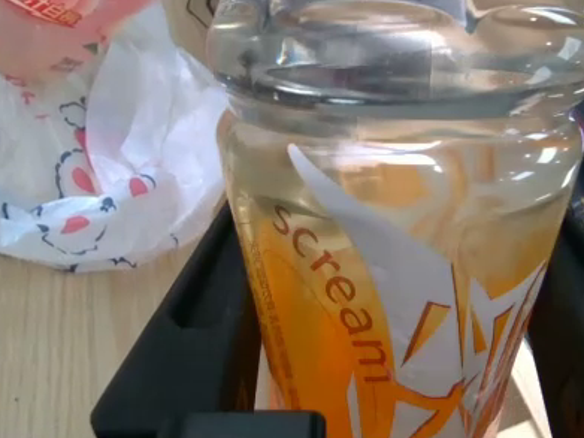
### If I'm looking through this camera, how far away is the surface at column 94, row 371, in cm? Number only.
21.6

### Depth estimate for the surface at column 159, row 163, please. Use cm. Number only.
26.5

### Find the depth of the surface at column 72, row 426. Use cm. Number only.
19.4

